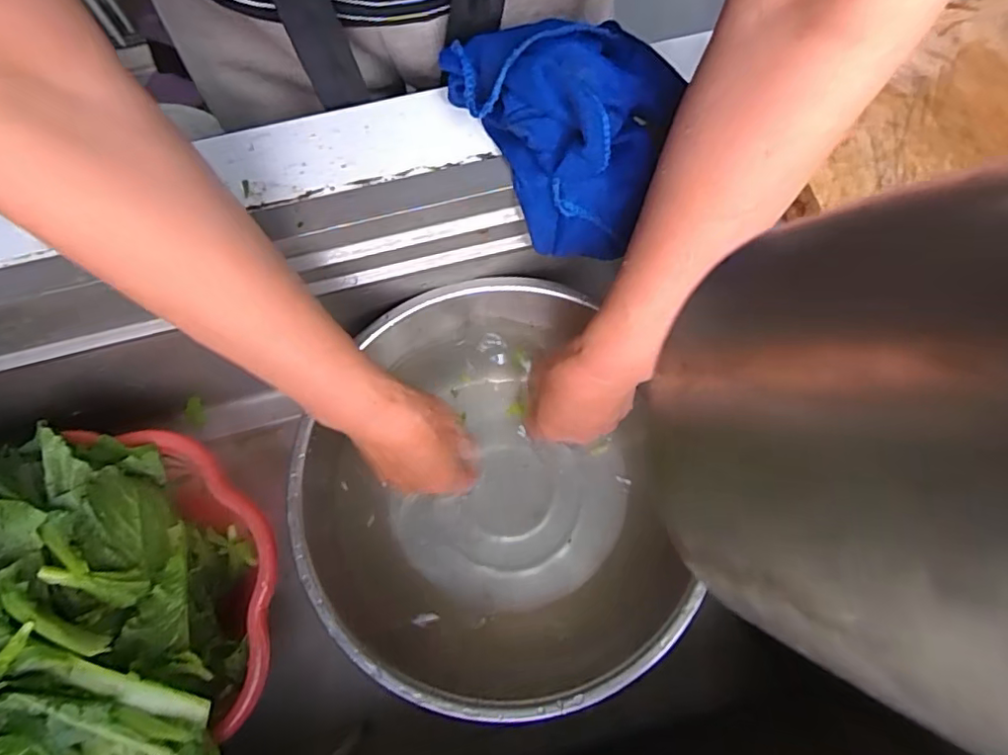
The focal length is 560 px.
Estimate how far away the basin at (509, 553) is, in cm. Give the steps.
Opposite edges: (399, 304), (560, 717)
Actual span ≈ 32.8 cm
Apparent span = √((560 − 399)² + (717 − 304)²) = 443 px
Distance = focal length × actual span / apparent span = 560 × 32.8 / 443 = 41.5 cm
